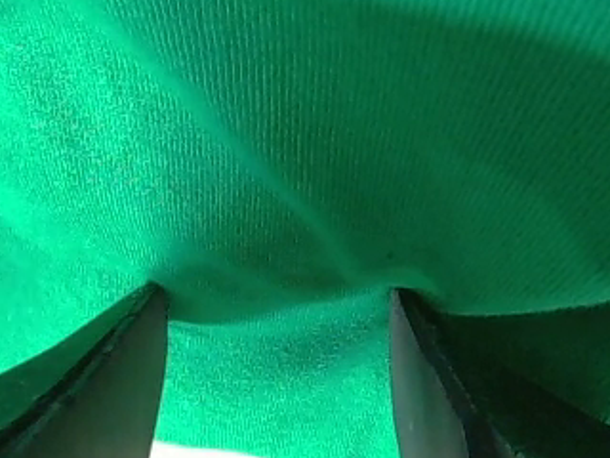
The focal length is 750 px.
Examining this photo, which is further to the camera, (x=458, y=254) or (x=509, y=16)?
(x=458, y=254)

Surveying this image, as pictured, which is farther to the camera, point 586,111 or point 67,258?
point 67,258

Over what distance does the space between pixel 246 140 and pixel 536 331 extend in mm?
56

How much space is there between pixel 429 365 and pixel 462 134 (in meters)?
0.031

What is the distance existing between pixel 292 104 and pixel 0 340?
116 millimetres

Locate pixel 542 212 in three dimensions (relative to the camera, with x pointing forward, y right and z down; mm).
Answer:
(100, 32, -2)

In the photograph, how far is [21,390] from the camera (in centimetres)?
9.2

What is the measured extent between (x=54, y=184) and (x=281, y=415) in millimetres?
71

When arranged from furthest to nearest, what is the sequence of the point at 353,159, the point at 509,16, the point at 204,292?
the point at 204,292
the point at 353,159
the point at 509,16

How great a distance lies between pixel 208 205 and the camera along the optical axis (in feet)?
0.401

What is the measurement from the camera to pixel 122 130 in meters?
0.118

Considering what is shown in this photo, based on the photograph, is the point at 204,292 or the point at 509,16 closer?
the point at 509,16

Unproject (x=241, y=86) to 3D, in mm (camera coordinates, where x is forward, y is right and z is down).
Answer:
(102, -9, -19)

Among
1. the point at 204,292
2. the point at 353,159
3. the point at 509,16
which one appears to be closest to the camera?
the point at 509,16

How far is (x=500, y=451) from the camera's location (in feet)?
0.237

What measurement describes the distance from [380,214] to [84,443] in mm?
52

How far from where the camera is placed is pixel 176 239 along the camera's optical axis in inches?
5.16

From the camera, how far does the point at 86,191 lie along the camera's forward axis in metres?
0.131

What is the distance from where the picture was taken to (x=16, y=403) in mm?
87

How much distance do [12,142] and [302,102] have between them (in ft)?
0.188

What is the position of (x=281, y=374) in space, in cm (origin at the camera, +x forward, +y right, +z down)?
(15.7, -0.5, 3.0)

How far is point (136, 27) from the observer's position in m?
0.101

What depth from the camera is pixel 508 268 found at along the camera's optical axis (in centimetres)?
11.0
